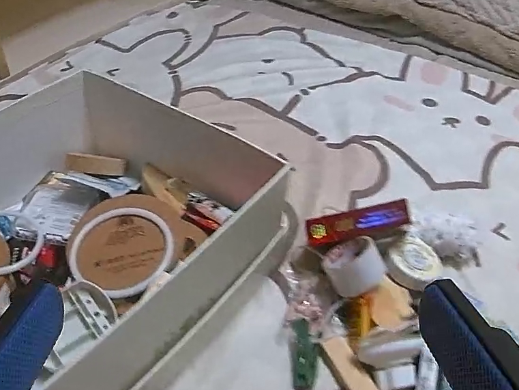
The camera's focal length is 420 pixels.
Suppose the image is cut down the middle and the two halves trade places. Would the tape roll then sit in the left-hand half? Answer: yes
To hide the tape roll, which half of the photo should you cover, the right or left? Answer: right
